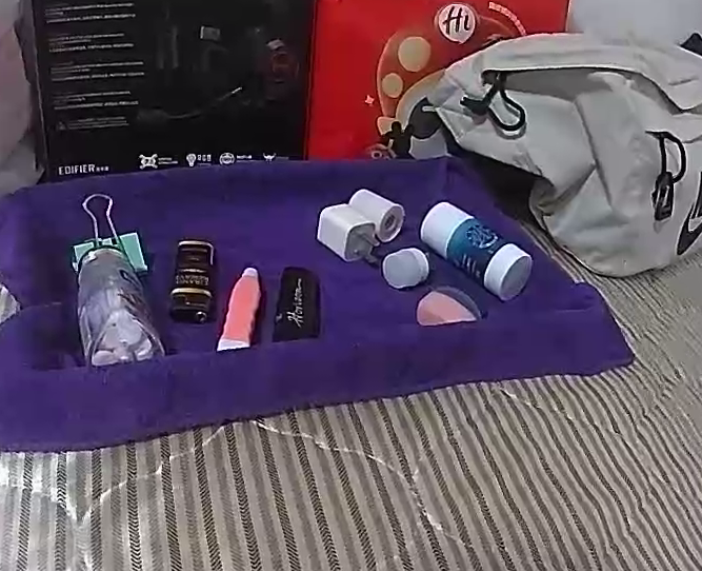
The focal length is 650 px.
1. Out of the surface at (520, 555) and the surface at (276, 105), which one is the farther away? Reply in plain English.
Depth comparison of the surface at (520, 555) and the surface at (276, 105): the farther is the surface at (276, 105).
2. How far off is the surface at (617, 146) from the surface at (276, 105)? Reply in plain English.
The real-world distance between the surface at (276, 105) and the surface at (617, 146) is approximately 0.264 m.
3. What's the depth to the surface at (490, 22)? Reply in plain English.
The surface at (490, 22) sits 0.499 m from the camera.
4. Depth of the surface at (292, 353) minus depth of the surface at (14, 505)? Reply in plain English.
The depth gap between the surface at (14, 505) and the farther surface at (292, 353) is 0.061 m.
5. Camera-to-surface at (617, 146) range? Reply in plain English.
The camera sees the surface at (617, 146) at a depth of 0.450 m.
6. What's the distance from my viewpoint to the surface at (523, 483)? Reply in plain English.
The surface at (523, 483) has a depth from the camera of 0.302 m.
